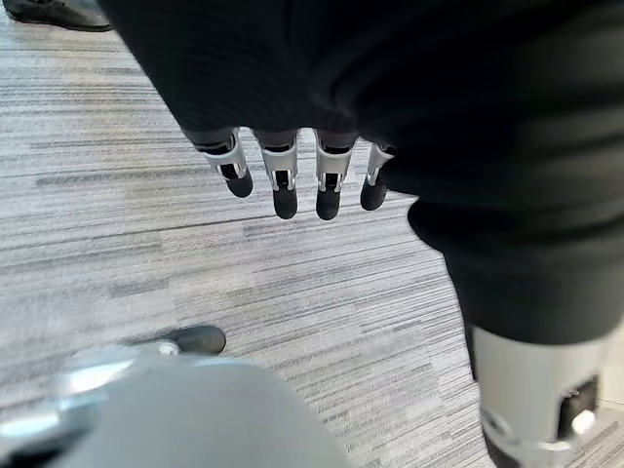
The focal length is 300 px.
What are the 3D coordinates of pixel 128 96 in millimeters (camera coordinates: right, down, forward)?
(-312, -259, 503)

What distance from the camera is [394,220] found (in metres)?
0.696

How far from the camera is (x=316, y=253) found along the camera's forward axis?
1.981 ft

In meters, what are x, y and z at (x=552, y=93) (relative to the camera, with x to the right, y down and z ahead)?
(0.030, -0.020, 0.039)

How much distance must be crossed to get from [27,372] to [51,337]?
51mm

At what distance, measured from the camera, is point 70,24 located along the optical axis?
48.7cm

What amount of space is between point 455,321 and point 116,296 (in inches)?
27.58

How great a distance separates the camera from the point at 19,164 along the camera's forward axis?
1.450ft

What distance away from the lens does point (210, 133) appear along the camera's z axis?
0.093 metres

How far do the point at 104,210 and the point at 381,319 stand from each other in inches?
21.13

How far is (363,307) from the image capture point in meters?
0.633

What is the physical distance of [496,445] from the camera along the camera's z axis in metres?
0.070

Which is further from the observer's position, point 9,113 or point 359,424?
point 359,424

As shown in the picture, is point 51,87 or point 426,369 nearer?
point 51,87

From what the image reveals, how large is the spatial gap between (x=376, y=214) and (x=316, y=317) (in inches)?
10.47

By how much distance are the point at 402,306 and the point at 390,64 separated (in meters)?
0.673

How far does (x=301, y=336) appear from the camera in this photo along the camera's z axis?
57.1 centimetres

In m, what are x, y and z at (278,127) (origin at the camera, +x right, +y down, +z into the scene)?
(-0.011, -0.033, 0.081)

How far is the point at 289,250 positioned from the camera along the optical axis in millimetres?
581

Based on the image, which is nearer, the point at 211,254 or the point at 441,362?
the point at 211,254

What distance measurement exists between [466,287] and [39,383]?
1.878ft
